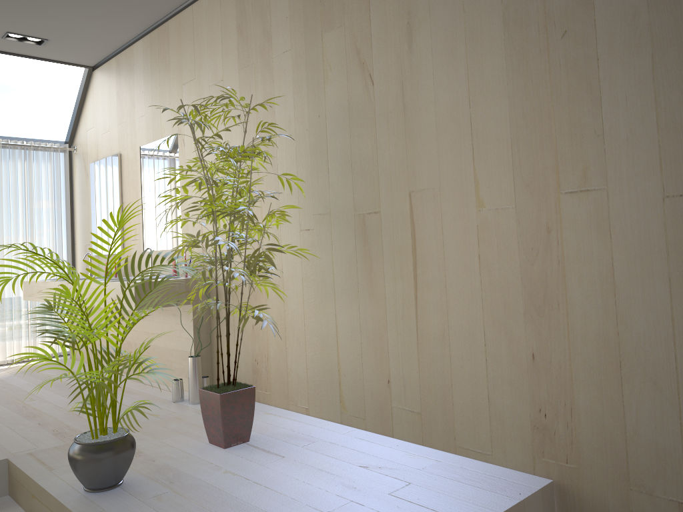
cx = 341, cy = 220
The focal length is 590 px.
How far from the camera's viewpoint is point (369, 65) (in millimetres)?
2943

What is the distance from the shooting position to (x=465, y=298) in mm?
2528

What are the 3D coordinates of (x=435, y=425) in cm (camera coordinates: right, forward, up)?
(42, 265, -92)

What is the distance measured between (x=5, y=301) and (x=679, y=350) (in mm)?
5438

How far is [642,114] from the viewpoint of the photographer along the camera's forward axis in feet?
6.58

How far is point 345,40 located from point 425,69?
59 cm

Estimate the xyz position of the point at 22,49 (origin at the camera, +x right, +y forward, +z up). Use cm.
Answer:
(-271, 502, 146)

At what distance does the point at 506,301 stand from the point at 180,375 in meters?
2.58

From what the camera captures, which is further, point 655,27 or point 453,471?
point 453,471

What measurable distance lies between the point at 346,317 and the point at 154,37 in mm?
2929

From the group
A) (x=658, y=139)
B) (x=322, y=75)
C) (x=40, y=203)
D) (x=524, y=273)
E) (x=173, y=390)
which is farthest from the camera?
(x=40, y=203)

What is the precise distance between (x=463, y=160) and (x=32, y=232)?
466cm

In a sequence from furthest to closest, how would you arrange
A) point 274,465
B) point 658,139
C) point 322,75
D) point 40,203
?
point 40,203 > point 322,75 > point 274,465 > point 658,139

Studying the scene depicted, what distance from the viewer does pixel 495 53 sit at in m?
2.42

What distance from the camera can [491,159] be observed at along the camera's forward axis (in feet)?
7.99

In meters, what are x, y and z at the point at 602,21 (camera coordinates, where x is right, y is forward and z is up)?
(0.93, 2.10, 0.71)

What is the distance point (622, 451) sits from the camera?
81.0 inches

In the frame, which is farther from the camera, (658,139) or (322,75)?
(322,75)

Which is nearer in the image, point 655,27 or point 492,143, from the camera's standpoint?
point 655,27

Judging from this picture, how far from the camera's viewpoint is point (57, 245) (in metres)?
5.79

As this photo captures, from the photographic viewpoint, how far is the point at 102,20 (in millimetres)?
4508

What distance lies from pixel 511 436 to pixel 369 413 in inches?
31.3

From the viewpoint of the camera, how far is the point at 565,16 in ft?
7.22
